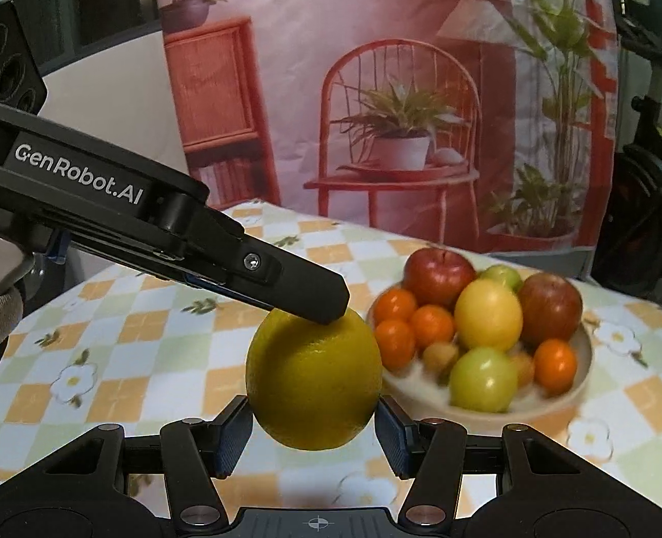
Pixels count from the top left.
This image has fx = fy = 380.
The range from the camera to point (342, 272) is 0.442 metres.
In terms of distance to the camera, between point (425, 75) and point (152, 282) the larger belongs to point (425, 75).
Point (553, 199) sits 0.995 metres from the camera.
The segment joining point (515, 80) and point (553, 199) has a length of 0.371 metres.
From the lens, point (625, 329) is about 0.301 metres away.
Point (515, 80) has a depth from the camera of 0.834 metres.
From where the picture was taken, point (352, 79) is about 0.815 metres away.
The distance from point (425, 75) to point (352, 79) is 0.179 metres.
